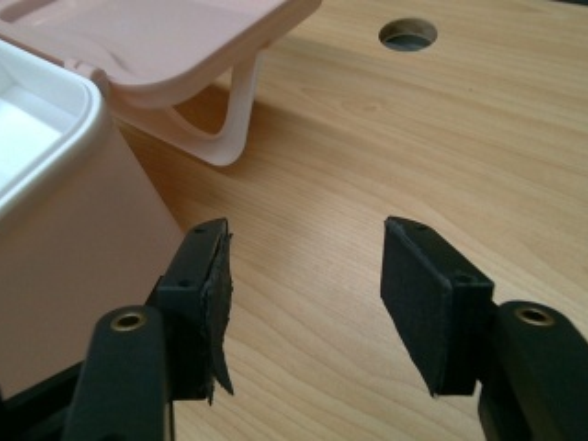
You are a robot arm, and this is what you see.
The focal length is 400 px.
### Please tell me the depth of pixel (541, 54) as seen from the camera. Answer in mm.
327 mm.

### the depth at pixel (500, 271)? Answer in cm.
23.5 cm.

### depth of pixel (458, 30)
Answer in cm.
35.6 cm.

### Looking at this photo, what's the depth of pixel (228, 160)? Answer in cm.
25.3 cm.

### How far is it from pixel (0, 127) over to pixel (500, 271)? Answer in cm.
27.9 cm.

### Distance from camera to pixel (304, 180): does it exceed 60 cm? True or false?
False.

